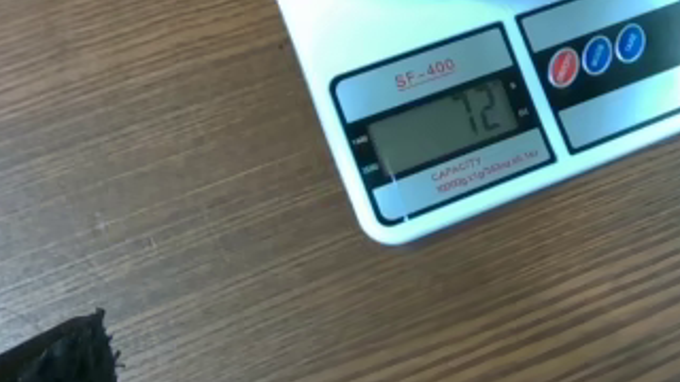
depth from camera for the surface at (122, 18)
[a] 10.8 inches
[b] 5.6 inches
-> [a] 10.8 inches
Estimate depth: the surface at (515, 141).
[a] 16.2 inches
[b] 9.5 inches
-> [b] 9.5 inches
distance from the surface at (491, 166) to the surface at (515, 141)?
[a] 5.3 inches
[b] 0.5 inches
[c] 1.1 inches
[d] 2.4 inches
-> [b] 0.5 inches
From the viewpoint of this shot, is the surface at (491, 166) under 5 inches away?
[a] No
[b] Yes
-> [a] No
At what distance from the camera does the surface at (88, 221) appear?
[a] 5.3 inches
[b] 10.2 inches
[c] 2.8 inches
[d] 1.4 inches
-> [b] 10.2 inches
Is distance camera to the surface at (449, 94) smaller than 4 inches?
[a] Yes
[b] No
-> [b] No
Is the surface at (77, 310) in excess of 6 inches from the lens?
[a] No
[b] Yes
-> [b] Yes
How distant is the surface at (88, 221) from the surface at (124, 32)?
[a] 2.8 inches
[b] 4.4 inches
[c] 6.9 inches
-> [a] 2.8 inches
